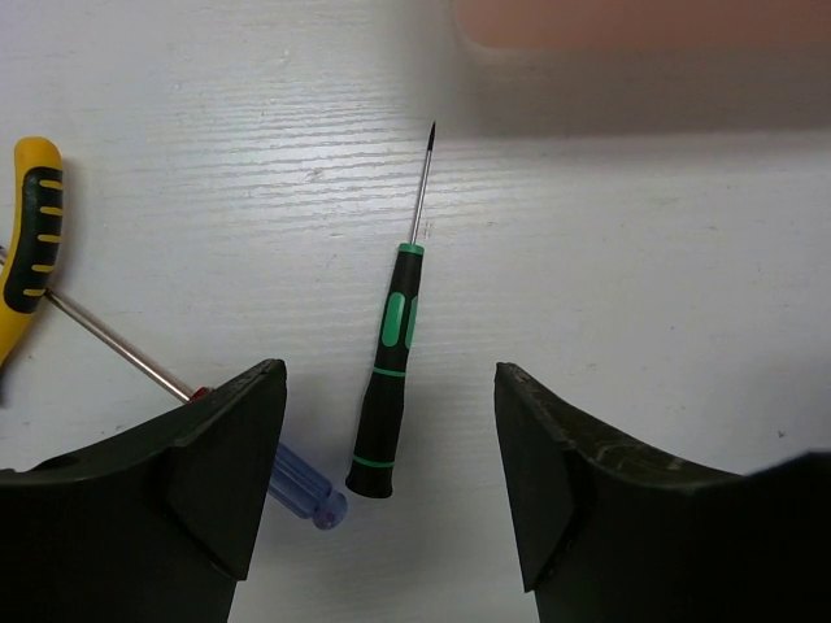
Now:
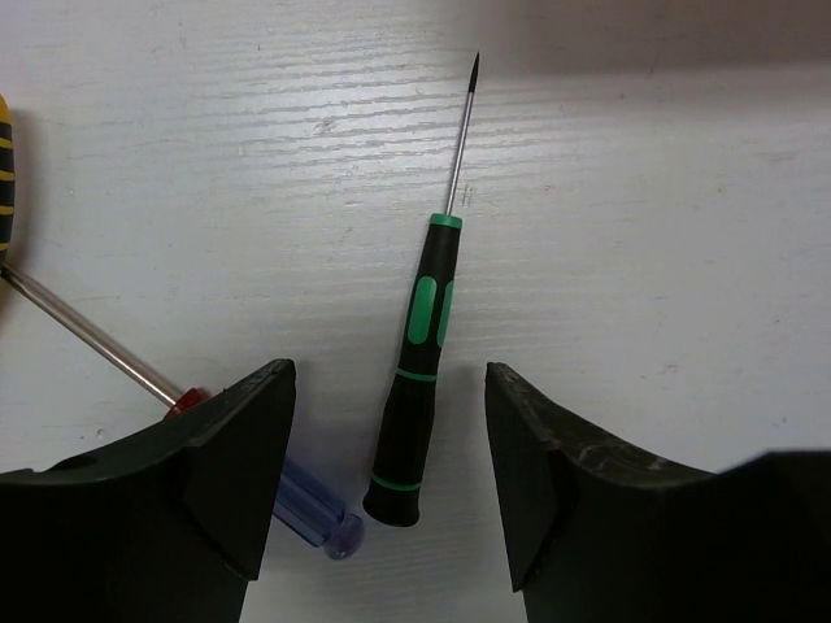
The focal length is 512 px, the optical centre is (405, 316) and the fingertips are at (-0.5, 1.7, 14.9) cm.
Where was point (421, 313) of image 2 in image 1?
[392, 322]
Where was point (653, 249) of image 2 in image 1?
[574, 272]
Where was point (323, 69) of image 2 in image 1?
[314, 131]
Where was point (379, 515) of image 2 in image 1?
[360, 490]
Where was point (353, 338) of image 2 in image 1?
[337, 343]
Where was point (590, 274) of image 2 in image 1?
[525, 291]
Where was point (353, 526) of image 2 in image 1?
[338, 501]
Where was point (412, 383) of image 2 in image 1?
[386, 379]
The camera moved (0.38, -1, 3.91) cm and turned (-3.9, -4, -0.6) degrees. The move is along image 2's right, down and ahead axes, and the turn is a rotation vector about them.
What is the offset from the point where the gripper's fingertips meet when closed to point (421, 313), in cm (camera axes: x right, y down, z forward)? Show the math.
Match in image 1: (392, 322)
Lens distortion: small
Without the rotation = (392, 322) rotated by (3.9, 4, 0.6) degrees = (428, 287)
Disparity in y = 287 − 313 = -26 px
Pixels from centre = 287 − 316 = -29 px
Depth = (focal length × move down − pixels from centre × move ahead) / disparity = (512 × (-1) − (-29) × 3.91) / (-26) = (-512 − (-113.39)) / (-26) = -398.61 / (-26) = 15.3 cm
Right of the camera = (x − centre x) × depth / focal length = (421 − 405) × 15.3 / 512 = 0.5 cm
Down from the camera = (y − centre y) × depth / focal length = (313 − 316) × 15.3 / 512 = -0.1 cm
Offset = (right, down, depth) − fingertips = (0.5, -0.1, 15.3) − (-0.5, 1.7, 14.9) = (1.0, -1.8, 0.4) cm
Between the fingers? no
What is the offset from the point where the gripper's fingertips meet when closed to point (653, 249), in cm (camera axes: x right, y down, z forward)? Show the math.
Match in image 1: (574, 272)
Lens distortion: small
Without the rotation = (574, 272) rotated by (3.9, 4, 0.6) degrees = (617, 237)
Disparity in x = 617 − 653 = -36 px
Pixels from centre = 617 − 405 = 212 px
Depth = (focal length × move right − pixels from centre × move ahead) / disparity = (512 × 0.38 − 212 × 3.91) / (-36) = (194.56 − 828.92) / (-36) = -634.36 / (-36) = 17.6 cm
Right of the camera = (x − centre x) × depth / focal length = (653 − 405) × 17.6 / 512 = 8.5 cm
Down from the camera = (y − centre y) × depth / focal length = (249 − 316) × 17.6 / 512 = -2.3 cm
Offset = (right, down, depth) − fingertips = (8.5, -2.3, 17.6) − (-0.5, 1.7, 14.9) = (9.0, -4.0, 2.7) cm
Between the fingers? no
